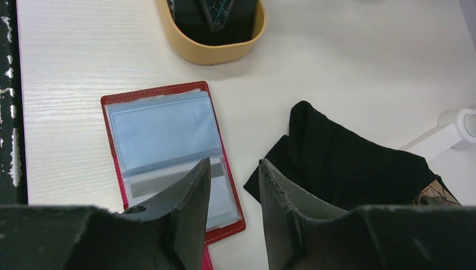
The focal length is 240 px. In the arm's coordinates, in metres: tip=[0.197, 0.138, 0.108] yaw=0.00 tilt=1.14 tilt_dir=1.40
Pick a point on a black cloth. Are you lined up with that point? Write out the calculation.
Black cloth: at (354, 172)
Spot straight below the gripper: (200, 173)
Offset right in the image ≈ 0.163 m
Offset up in the image ≈ 0.002 m
Image right, in the arm's axes = (cos(yaw), sin(yaw)) = (cos(0.00), sin(0.00)) = (1.000, 0.000)
Image up, in the arm's axes = (-sin(yaw), cos(yaw)) = (0.000, 1.000)
Move = offset right · image right + offset up · image up = 0.163 · (1.000, 0.000) + 0.002 · (0.000, 1.000) = (0.163, 0.002) m
New position = tip + move = (0.197, 0.138) + (0.163, 0.002) = (0.360, 0.140) m
Distance to move = √(0.163² + 0.002²) = 0.163 m
Lined up (within 0.02 m)? 0.163 ≥ 0.02, so no
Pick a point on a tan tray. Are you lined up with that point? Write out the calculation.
Tan tray: at (204, 54)
Spot straight below the gripper: (200, 173)
Offset right in the image ≈ -0.006 m
Offset up in the image ≈ 0.114 m
Image right, in the arm's axes = (cos(yaw), sin(yaw)) = (cos(0.00), sin(0.00)) = (1.000, 0.000)
Image up, in the arm's axes = (-sin(yaw), cos(yaw)) = (0.000, 1.000)
Move = offset right · image right + offset up · image up = -0.006 · (1.000, 0.000) + 0.114 · (0.000, 1.000) = (-0.006, 0.114) m
New position = tip + move = (0.197, 0.138) + (-0.006, 0.114) = (0.191, 0.252) m
Distance to move = √((-0.006)² + 0.114²) = 0.114 m
Lined up (within 0.02 m)? 0.114 ≥ 0.02, so no
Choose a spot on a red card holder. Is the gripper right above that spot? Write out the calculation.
Red card holder: at (219, 233)
Spot straight below the gripper: (200, 173)
Offset right in the image ≈ 0.019 m
Offset up in the image ≈ -0.056 m
Image right, in the arm's axes = (cos(yaw), sin(yaw)) = (cos(0.00), sin(0.00)) = (1.000, 0.000)
Image up, in the arm's axes = (-sin(yaw), cos(yaw)) = (0.000, 1.000)
Move = offset right · image right + offset up · image up = 0.019 · (1.000, 0.000) + (-0.056) · (0.000, 1.000) = (0.019, -0.056) m
New position = tip + move = (0.197, 0.138) + (0.019, -0.056) = (0.216, 0.082) m
Distance to move = √(0.019² + (-0.056)²) = 0.059 m
Lined up (within 0.02 m)? 0.059 ≥ 0.02, so no
